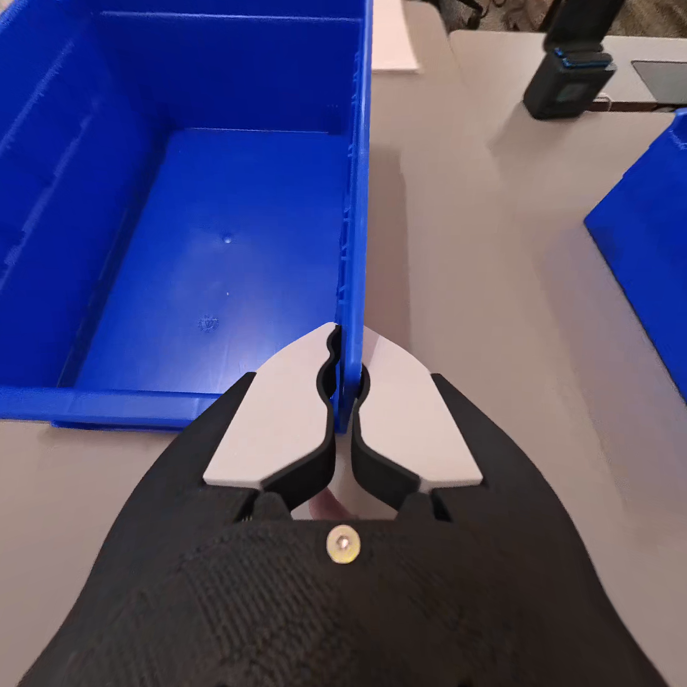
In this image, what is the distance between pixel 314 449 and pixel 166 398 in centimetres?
10.6

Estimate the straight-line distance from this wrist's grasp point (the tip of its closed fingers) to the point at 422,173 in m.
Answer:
0.230

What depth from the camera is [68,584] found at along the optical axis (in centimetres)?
15.8

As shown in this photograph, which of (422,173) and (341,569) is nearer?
(341,569)

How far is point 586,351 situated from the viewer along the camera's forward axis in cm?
25.0

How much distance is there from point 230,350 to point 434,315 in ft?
0.517

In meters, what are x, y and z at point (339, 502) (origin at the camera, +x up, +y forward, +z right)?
(-0.100, 0.181, -0.002)

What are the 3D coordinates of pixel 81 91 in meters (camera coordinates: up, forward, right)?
(0.182, 0.208, -0.190)

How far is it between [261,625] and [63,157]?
290 mm

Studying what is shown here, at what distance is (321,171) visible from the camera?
0.262 metres

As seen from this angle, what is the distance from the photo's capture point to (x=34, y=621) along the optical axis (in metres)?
0.152

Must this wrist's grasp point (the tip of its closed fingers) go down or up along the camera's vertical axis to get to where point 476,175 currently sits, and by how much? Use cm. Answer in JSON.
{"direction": "up", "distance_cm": 16.5}

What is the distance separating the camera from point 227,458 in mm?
68

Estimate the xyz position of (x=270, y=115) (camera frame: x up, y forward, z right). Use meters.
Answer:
(0.213, 0.268, -0.068)

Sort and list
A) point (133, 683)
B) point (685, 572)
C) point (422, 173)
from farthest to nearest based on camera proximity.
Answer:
point (422, 173)
point (685, 572)
point (133, 683)

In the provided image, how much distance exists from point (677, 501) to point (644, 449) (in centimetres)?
3.6

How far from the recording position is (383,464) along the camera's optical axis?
0.068 meters

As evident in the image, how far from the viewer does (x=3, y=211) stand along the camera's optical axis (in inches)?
6.48

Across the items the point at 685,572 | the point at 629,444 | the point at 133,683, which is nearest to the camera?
the point at 133,683

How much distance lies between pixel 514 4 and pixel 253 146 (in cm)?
282.0

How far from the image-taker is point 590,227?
0.302 meters

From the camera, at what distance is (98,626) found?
0.043 m

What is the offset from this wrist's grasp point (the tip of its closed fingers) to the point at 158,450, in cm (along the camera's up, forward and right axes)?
(-7.6, 3.9, -11.9)

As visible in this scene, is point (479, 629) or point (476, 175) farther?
point (476, 175)

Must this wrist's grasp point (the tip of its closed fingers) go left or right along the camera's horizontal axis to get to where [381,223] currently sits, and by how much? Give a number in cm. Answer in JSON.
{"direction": "right", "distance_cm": 3.4}

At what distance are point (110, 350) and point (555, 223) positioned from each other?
42.2 cm

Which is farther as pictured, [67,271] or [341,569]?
[67,271]
